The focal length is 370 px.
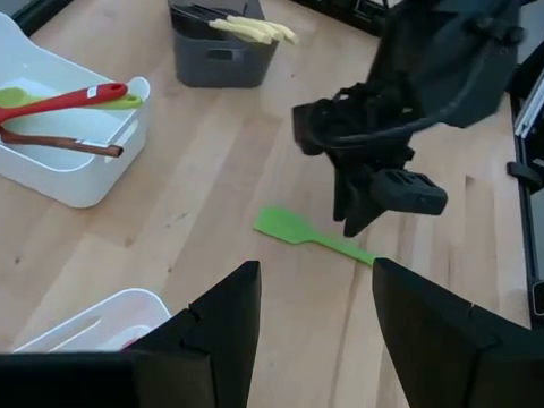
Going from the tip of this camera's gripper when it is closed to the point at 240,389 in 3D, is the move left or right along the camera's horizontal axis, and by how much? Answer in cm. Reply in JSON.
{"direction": "left", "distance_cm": 1.9}

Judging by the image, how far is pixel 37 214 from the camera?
0.36m

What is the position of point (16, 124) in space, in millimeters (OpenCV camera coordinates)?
(-267, -84, 387)

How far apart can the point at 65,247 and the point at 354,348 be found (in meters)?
0.29

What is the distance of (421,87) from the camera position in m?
0.24

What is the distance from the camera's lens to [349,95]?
0.997 feet

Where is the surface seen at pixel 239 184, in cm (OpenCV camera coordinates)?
(-3.8, -2.3, 43.3)

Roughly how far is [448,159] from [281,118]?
0.26 m

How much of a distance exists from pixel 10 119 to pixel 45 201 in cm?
9.3

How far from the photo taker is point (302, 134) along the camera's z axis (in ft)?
0.96

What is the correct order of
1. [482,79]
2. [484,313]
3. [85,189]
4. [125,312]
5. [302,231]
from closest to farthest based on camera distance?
[484,313] < [482,79] < [125,312] < [85,189] < [302,231]

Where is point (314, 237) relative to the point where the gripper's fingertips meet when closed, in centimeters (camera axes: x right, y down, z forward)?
(3.5, 1.7, 29.9)

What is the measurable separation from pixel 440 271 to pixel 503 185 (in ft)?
0.70

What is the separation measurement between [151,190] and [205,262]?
102 millimetres

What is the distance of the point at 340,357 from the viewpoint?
0.34m

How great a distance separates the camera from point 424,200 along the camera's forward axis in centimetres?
26.1

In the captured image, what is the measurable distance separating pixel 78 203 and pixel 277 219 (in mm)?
203

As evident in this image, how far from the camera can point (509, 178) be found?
21.53 inches

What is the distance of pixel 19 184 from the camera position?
374 mm

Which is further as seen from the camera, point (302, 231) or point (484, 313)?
point (302, 231)

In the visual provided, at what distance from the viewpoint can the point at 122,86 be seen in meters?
0.34

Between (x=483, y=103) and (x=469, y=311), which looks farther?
(x=483, y=103)

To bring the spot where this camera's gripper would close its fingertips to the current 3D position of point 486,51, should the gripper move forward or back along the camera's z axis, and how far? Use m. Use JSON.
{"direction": "forward", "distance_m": 0.109}

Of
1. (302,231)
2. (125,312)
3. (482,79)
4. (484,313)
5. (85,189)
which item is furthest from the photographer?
(302,231)

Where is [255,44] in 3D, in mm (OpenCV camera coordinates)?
(-20, -195, 451)

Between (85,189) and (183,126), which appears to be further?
(183,126)

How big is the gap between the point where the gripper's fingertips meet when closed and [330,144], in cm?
18.9
